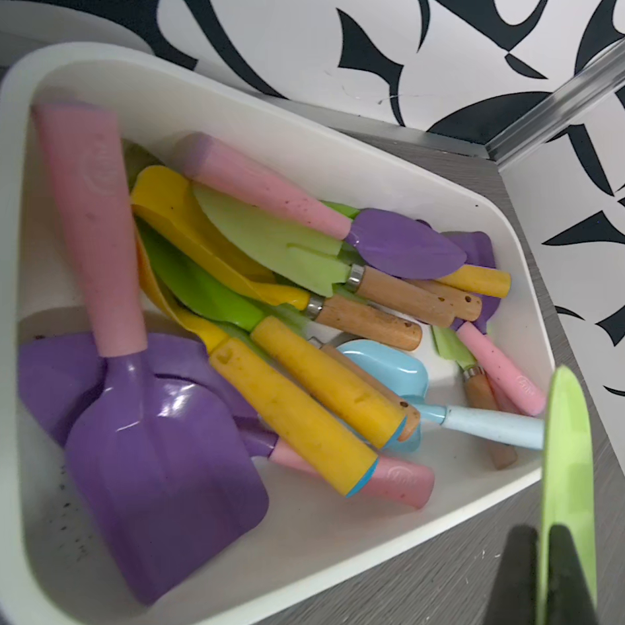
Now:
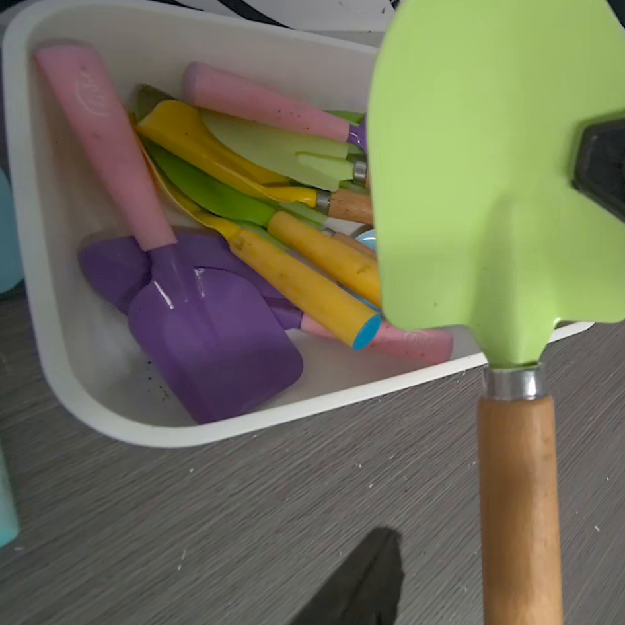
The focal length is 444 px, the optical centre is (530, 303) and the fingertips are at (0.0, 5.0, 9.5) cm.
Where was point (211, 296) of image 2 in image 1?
[173, 416]
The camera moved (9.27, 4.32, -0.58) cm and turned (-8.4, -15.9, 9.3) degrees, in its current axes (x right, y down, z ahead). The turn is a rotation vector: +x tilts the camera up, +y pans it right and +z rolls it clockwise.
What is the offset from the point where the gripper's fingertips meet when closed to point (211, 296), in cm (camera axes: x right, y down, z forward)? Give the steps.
In image 1: (173, 416)
Lens distortion: small
Without the rotation = (173, 416) rotated by (8.4, 15.9, -9.3) degrees = (362, 374)
Shift in x = 362 - 211 = 151 px
Pixels from centre = 362 - 530 = -168 px
Depth = (focal length * move right - pixels from centre * move ahead) / shift = (444 * 9.27 - (-168) * (-0.58)) / 151 = (4115.88 - 97.44) / 151 = 4018.44 / 151 = 26.6 cm
Right of the camera = (x - centre x) * depth / focal length = (211 - 530) * 26.6 / 444 = -19.1 cm
Down from the camera = (y - centre y) * depth / focal length = (296 - 303) * 26.6 / 444 = -0.4 cm
Offset = (right, down, depth) - fingertips = (-19.1, -0.4, 26.6) - (0.0, 5.0, 9.5) = (-19.1, -5.4, 17.1) cm
Between the fingers? no
